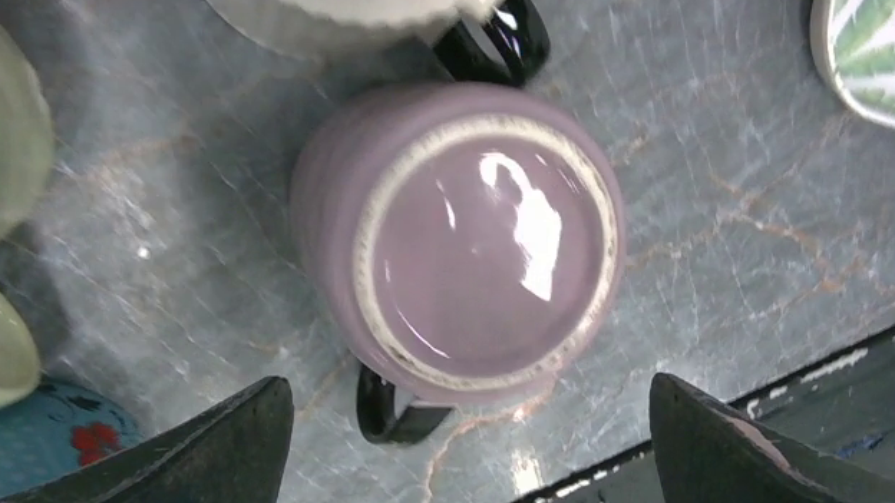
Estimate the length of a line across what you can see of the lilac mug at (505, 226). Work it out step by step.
Real size ≈ 8.0 cm
Edges: (321, 292), (617, 187)
Size in the image = √((617 - 321)² + (292 - 187)²) = 314 px
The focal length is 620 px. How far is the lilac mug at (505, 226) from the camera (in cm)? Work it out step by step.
Depth = focal length × real size / size in the image = 620 × 8.0 / 314 = 15.8 cm
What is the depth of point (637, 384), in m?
0.293
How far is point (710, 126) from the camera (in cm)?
26.4
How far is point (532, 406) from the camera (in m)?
0.277
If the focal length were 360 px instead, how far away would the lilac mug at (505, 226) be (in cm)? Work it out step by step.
Depth = focal length × real size / size in the image = 360 × 8.0 / 314 = 9.2 cm
